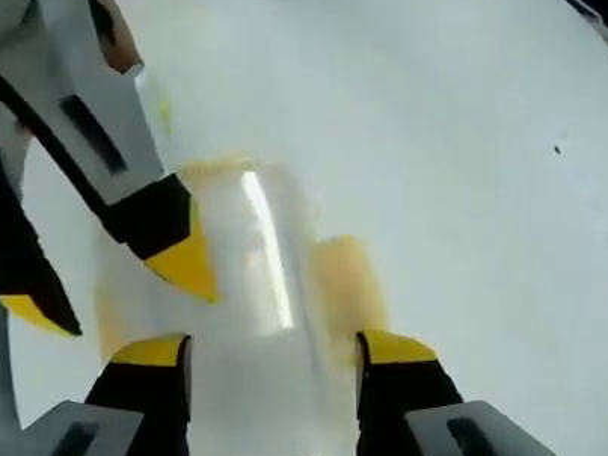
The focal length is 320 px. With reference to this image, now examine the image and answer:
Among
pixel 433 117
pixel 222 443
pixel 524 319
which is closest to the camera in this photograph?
pixel 222 443

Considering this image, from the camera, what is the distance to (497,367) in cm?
20.3

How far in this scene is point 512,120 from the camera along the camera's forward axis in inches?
11.54

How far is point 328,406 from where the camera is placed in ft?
0.636

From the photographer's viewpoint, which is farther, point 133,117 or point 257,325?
point 257,325

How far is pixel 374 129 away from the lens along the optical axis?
0.274 meters

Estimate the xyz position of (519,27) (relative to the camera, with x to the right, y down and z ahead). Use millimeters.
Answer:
(396, -325, 384)

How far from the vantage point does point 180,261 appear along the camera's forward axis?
0.327ft

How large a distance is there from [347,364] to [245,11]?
0.408 meters

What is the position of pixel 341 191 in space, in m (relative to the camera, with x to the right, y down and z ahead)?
(0.030, -0.029, 0.250)

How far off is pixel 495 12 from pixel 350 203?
485 millimetres

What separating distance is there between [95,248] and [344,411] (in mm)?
226

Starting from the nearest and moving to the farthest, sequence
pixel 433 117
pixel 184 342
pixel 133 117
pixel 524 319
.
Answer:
pixel 133 117 → pixel 184 342 → pixel 524 319 → pixel 433 117

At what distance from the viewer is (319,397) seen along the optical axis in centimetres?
19.6

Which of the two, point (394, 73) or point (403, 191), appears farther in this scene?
point (394, 73)

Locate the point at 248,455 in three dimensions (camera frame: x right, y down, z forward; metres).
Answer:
(-0.032, 0.159, 0.177)

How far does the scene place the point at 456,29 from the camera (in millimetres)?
351

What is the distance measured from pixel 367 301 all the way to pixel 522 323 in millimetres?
144

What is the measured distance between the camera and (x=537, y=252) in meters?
0.238

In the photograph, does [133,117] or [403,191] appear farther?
[403,191]

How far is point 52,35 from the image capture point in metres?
0.045

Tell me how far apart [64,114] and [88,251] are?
0.671 ft
